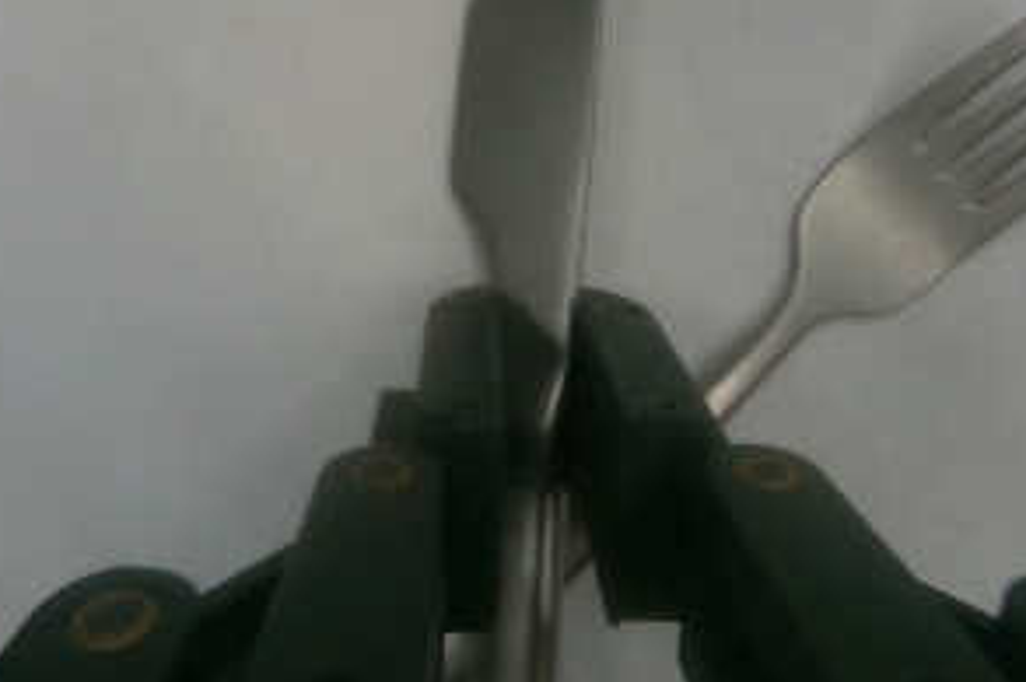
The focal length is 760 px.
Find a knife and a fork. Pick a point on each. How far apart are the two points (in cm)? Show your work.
Knife: at (523, 96), depth ~ 9.5 cm
Fork: at (912, 201), depth ~ 11.2 cm
Difference across the image ~ 6.0 cm
Depth difference = 11.2 - 9.5 = 1.7 cm
Straight-line distance = sqrt(difference across the image**2 + depth difference**2) = sqrt(6.0**2 + 1.7**2) = 6.2 cm
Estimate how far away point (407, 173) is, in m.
0.11
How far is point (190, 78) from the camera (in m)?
0.11
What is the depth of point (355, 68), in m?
0.11
